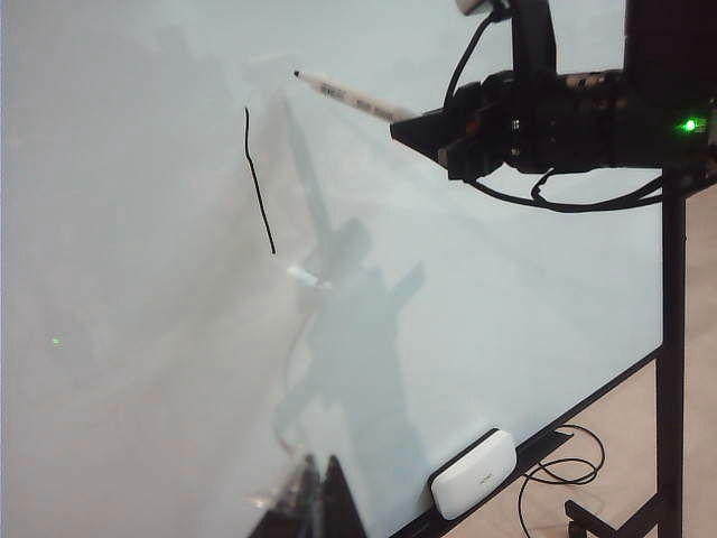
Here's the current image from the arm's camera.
Prompt: How far are the gripper fingertips from the pen at (325, 84) (millimetres)? Digits only.
Response: 419

